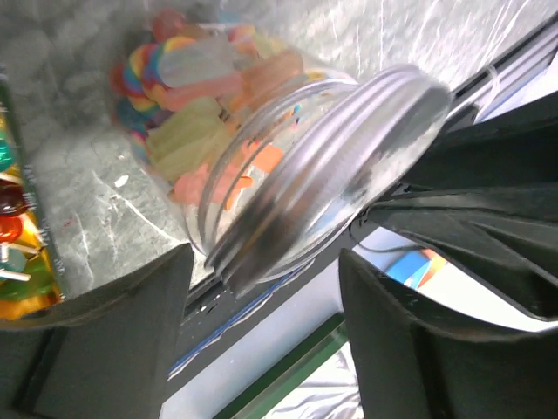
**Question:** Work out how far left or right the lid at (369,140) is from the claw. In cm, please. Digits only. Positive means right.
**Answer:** 3.0

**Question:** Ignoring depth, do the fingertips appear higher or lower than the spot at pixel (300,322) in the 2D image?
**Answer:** higher

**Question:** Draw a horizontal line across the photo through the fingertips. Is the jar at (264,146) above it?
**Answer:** yes

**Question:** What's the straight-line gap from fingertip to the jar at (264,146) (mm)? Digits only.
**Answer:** 58

